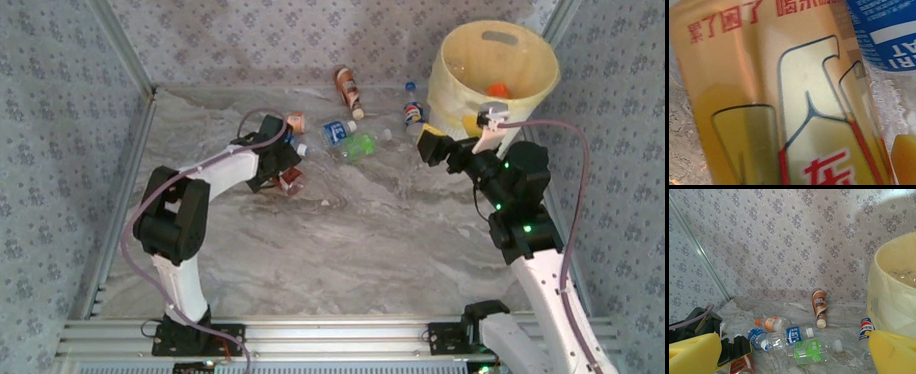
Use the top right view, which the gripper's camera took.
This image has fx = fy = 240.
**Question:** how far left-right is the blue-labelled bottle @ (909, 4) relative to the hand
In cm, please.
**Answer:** right: 4.7 cm

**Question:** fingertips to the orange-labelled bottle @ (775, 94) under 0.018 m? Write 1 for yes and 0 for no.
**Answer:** 0

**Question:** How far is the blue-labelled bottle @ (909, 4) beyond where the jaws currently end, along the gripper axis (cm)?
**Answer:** 1.5 cm

